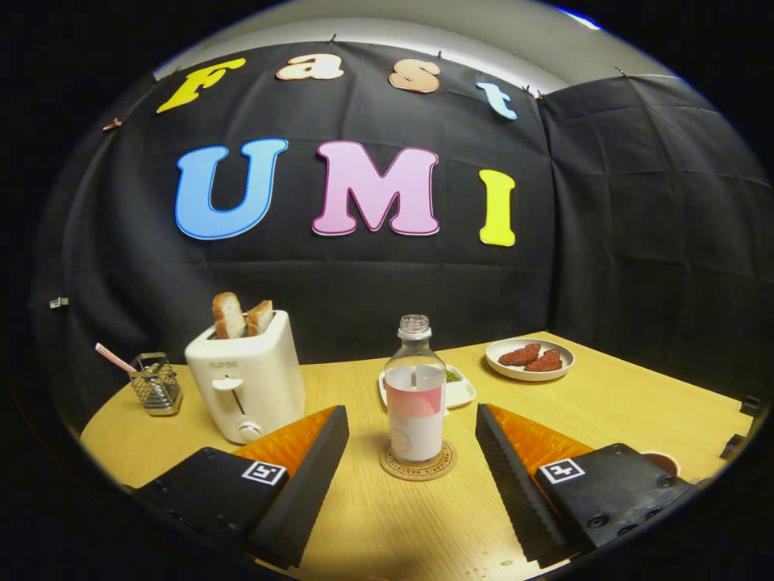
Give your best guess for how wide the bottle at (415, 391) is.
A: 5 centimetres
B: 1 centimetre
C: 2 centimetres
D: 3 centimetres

A: 5 centimetres

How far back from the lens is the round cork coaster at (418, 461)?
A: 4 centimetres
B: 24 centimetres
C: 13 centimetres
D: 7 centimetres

B: 24 centimetres

